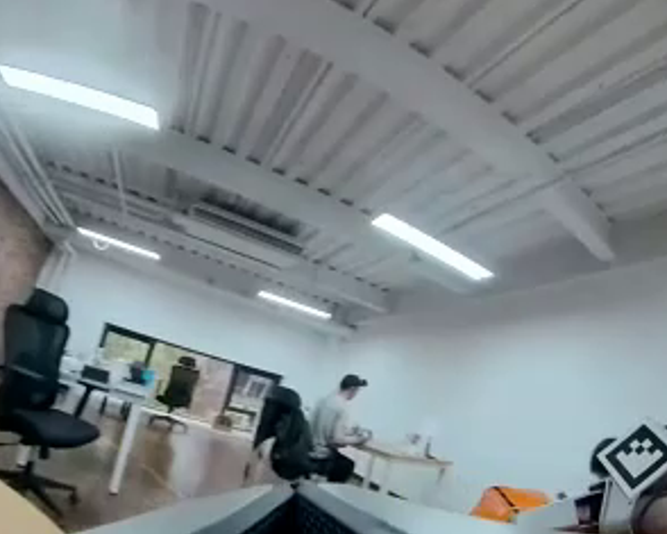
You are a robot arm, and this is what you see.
Prompt: Find the depth of point (62, 223).
Options: 8.1 ft | 13.9 ft | 4.7 ft | 23.9 ft
Response: 13.9 ft

Prompt: Point (257, 376) vs point (291, 416): is the first one nearer the camera?
Options: Yes | No
Response: No

Prompt: Pick the farther one: point (493, 21) or point (370, 366).
Options: point (493, 21) | point (370, 366)
Response: point (370, 366)

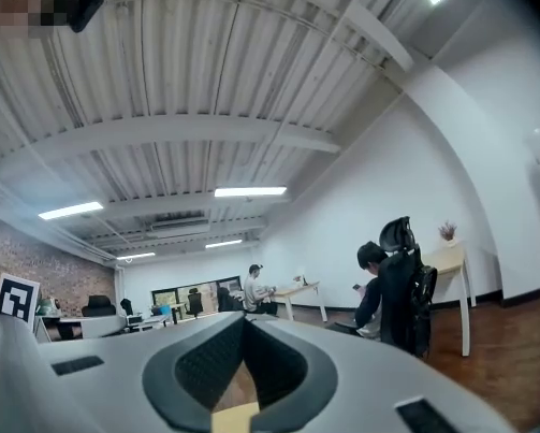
Prompt: Find the depth of point (150, 127).
Options: 4.4 ft | 14.7 ft | 8.0 ft
Response: 4.4 ft

Prompt: Pick the farther one: point (286, 245) or point (258, 241).
Options: point (258, 241) | point (286, 245)
Response: point (258, 241)

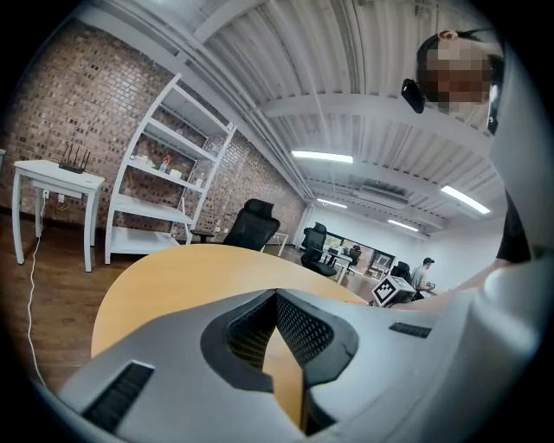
Prompt: Find the depth of point (362, 258).
Options: 15.6 ft | 9.3 ft | 26.0 ft
Response: 15.6 ft

Prompt: Pick the farther one: point (190, 296) or point (230, 213).
Options: point (190, 296) | point (230, 213)
Response: point (230, 213)

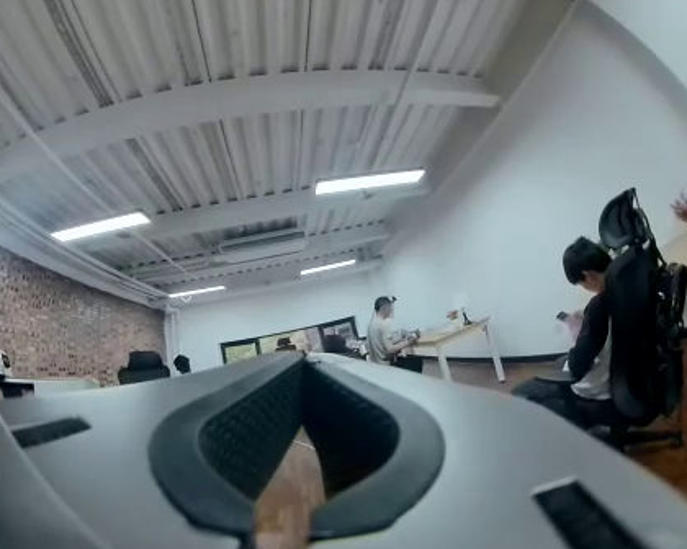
Prompt: Find the depth of point (260, 342).
Options: 16.5 ft | 35.2 ft
Response: 16.5 ft

Prompt: Pick the farther one: point (130, 278) or point (80, 303).
Options: point (80, 303) | point (130, 278)
Response: point (130, 278)

